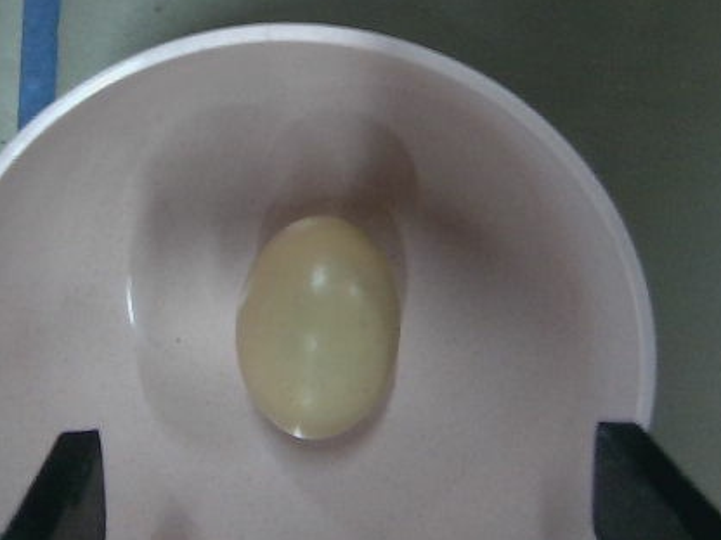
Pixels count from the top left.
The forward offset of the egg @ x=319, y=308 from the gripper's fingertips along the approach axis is 0.037 meters.
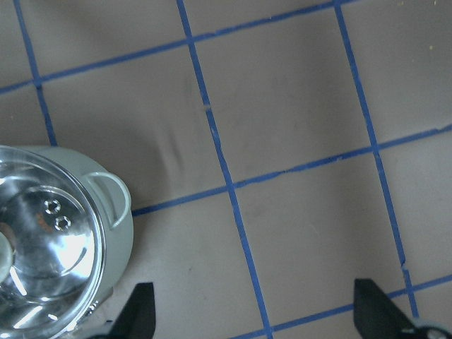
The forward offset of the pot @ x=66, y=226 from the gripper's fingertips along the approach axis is 0.301 meters.
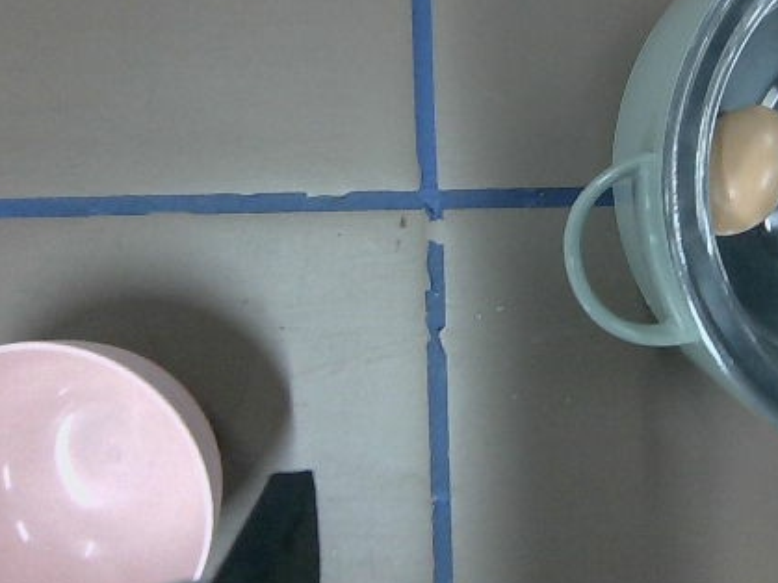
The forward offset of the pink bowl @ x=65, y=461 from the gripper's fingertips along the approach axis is 0.264 meters.
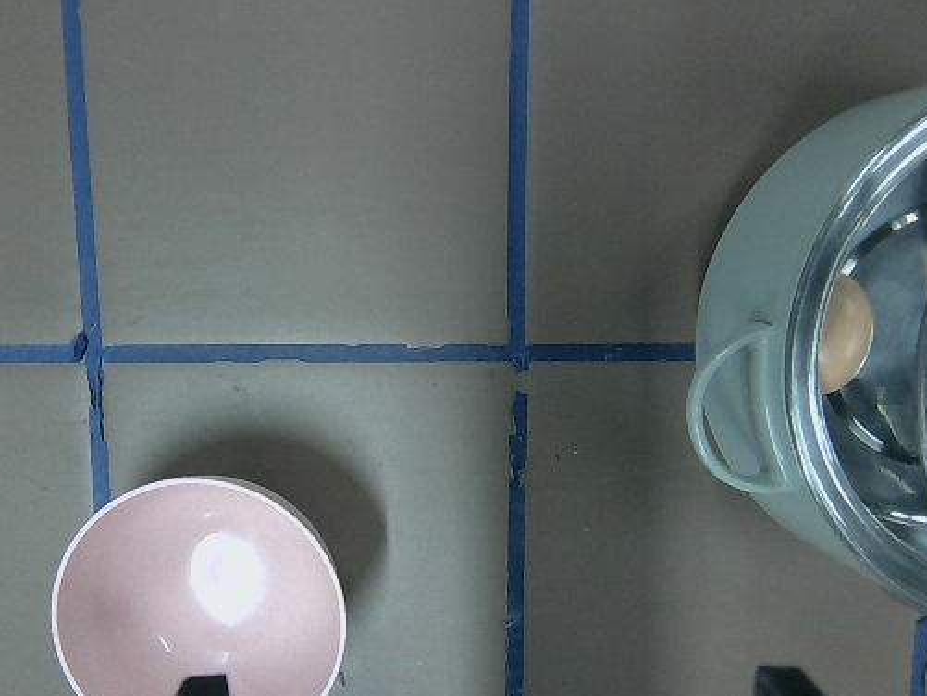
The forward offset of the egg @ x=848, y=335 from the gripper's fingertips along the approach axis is 0.252 meters.
